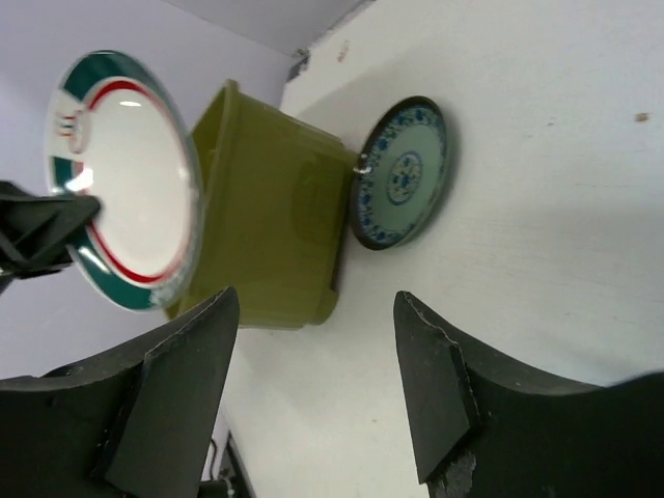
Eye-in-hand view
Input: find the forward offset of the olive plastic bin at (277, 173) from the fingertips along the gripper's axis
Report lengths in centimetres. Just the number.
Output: 24.1
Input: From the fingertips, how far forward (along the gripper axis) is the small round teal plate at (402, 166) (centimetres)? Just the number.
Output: 24.0
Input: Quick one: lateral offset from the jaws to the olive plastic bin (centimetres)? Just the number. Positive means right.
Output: -5.1
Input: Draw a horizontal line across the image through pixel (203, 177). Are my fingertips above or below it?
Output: below
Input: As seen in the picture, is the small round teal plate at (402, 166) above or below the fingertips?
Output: above
